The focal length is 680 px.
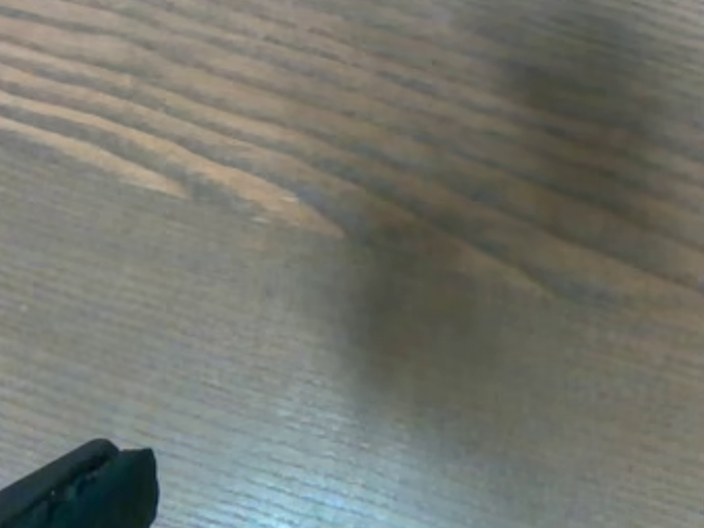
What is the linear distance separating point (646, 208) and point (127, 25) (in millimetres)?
214

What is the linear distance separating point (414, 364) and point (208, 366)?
71 millimetres

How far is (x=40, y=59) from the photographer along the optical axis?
27.6cm

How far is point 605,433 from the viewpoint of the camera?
0.732 feet

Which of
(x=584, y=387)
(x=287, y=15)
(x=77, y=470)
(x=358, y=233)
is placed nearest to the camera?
(x=77, y=470)

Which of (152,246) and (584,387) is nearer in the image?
(584,387)

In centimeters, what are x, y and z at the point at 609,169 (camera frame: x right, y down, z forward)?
(9.7, -3.6, 24.3)

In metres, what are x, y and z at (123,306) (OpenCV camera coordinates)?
(-0.079, 0.015, 0.251)

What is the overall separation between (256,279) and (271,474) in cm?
6.7

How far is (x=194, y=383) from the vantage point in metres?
0.24

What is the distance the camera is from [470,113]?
0.25 m

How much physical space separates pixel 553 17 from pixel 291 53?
10.5 cm

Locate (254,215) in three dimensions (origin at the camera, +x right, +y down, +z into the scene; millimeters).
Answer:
(-35, -18, 253)

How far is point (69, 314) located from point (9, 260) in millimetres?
31

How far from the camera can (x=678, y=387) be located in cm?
22.4

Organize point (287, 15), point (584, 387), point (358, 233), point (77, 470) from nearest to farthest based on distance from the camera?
point (77, 470) → point (584, 387) → point (358, 233) → point (287, 15)

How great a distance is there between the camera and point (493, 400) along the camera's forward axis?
9.04 inches

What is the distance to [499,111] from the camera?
253mm

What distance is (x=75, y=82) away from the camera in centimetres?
27.3

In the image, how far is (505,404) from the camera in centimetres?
22.9

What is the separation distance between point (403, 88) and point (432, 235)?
60 millimetres

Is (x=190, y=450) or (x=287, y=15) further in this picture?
(x=287, y=15)

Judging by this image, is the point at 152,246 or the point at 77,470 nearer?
the point at 77,470
